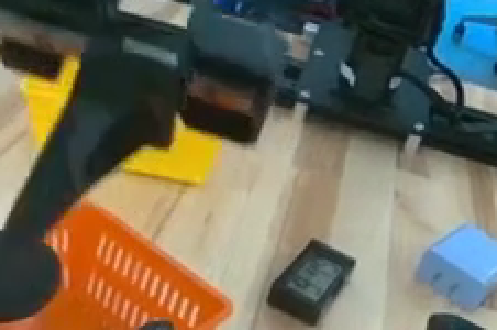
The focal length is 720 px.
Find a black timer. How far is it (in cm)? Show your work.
Position in the image: (311, 282)
Opposite edges: (288, 266), (333, 297)
Apparent size = √((333 − 288)² + (297 − 266)²) = 55 px
Physical size ≈ 3.5 cm
Depth = focal length × physical size ÷ apparent size = 720 × 3.5 ÷ 55 = 45.8 cm
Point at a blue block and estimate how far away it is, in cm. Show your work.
Position in the image: (467, 262)
Opposite edges: (436, 244), (495, 287)
Apparent size = √((495 − 436)² + (287 − 244)²) = 73 px
Physical size ≈ 4.7 cm
Depth = focal length × physical size ÷ apparent size = 720 × 4.7 ÷ 73 = 46.4 cm
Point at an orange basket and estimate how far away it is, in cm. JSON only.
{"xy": [130, 287], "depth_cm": 38.9}
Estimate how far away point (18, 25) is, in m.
0.239
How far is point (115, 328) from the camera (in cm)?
39.9
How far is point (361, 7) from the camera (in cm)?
60.5
